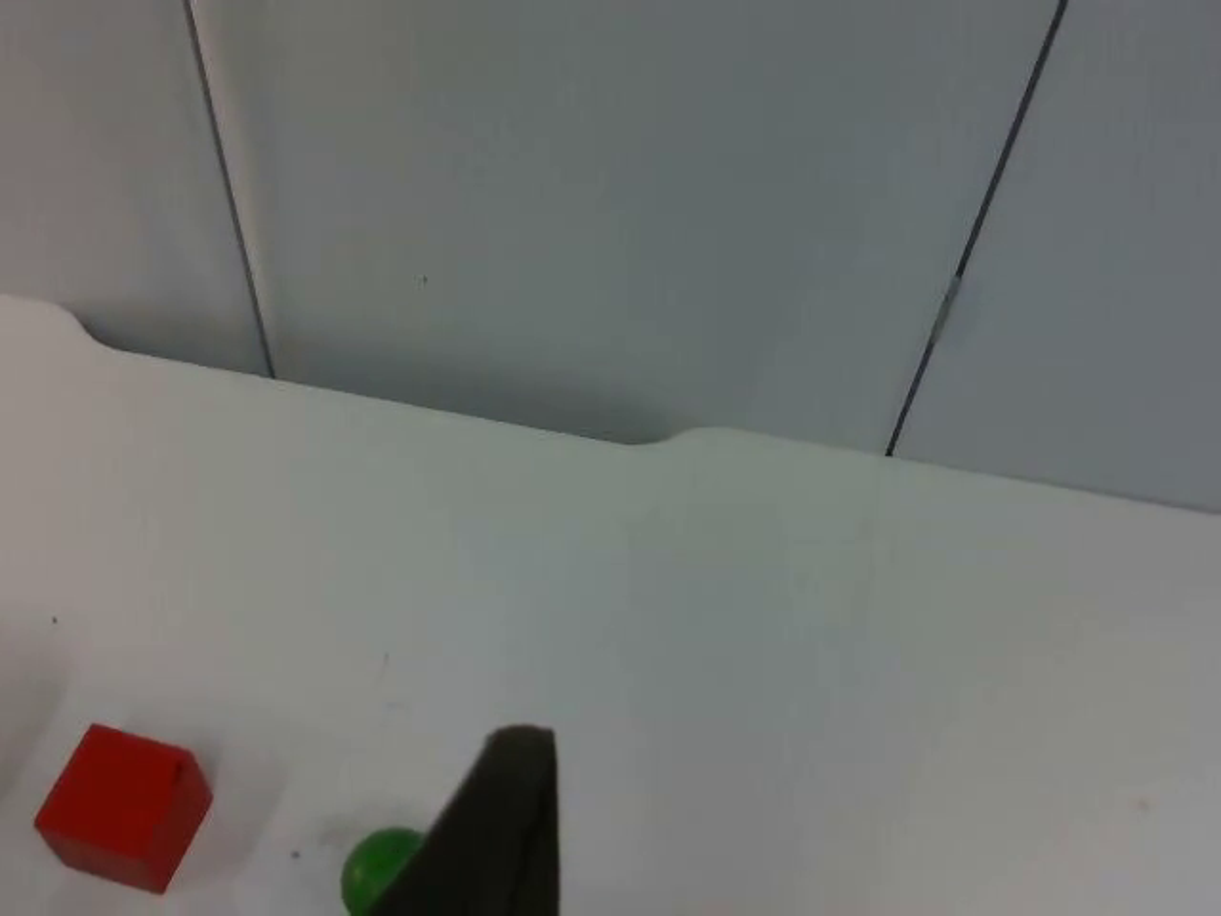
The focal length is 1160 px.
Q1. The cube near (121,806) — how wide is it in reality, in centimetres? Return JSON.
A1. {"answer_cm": 6.4}

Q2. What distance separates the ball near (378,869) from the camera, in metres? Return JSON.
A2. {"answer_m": 0.500}

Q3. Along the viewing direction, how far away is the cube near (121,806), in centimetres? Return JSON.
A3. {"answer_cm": 49.8}

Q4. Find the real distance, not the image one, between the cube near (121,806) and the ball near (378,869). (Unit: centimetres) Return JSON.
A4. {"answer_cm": 11.2}

